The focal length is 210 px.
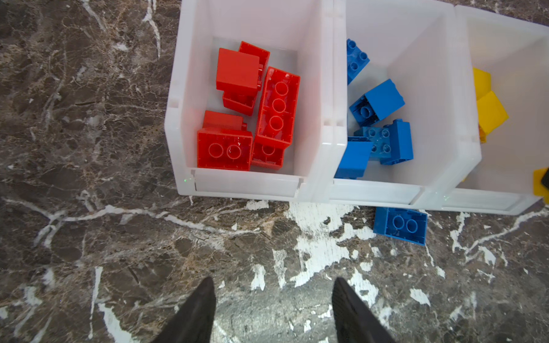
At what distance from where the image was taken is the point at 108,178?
0.200m

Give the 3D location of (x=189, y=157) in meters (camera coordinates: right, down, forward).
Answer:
(-0.068, -0.010, 0.166)

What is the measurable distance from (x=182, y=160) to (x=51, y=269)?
0.517ft

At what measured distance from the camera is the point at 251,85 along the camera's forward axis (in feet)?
0.636

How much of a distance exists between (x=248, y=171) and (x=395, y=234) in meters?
0.169

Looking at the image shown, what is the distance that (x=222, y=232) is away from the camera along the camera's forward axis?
0.209 m

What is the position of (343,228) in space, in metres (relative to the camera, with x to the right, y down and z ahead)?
(0.076, 0.059, 0.230)

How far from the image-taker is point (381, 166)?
0.245 meters

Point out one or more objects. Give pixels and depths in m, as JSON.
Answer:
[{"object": "red bricks", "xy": [277, 105], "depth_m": 0.192}, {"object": "blue bin", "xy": [374, 191], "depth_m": 0.195}, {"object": "red bin", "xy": [177, 115], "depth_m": 0.141}]

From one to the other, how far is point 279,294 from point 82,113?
260 millimetres

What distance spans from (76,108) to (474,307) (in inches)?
18.82

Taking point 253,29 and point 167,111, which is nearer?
point 167,111

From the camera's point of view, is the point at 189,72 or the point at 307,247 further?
the point at 307,247

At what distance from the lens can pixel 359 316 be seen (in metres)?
0.069

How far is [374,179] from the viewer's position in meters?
0.241

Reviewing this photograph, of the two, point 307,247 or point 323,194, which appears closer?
point 323,194

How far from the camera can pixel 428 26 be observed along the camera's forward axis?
0.205m

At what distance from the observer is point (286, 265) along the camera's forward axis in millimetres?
214
